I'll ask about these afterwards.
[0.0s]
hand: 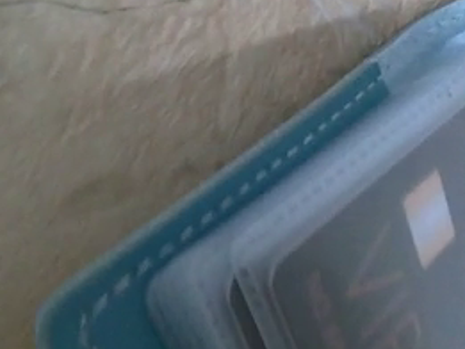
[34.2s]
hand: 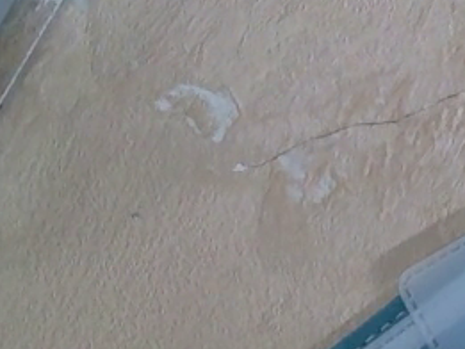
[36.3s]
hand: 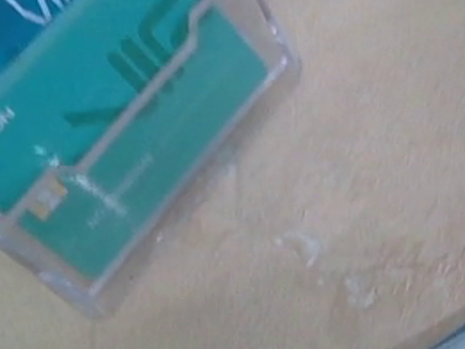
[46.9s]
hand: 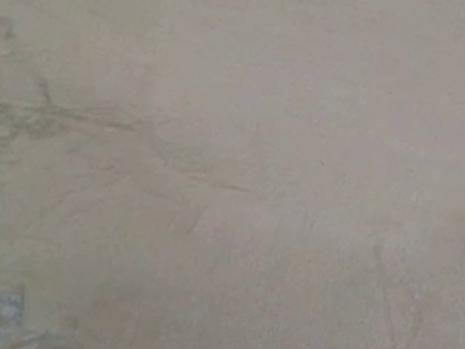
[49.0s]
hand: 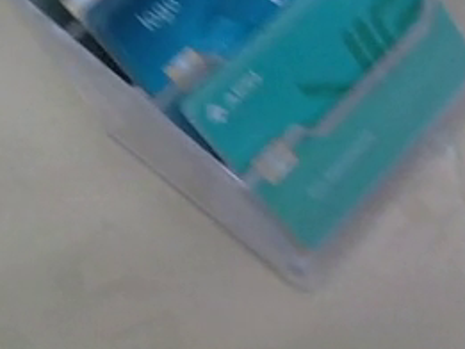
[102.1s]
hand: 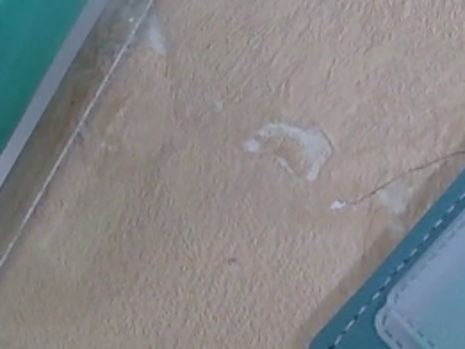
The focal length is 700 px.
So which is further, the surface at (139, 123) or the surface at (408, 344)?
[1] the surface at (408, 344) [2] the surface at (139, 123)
2
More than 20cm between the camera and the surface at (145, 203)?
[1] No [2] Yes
1
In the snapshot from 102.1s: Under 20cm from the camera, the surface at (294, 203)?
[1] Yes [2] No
1
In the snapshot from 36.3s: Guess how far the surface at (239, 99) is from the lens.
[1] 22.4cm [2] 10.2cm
1
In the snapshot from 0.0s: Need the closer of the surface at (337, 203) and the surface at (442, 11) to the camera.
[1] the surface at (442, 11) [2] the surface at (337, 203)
2
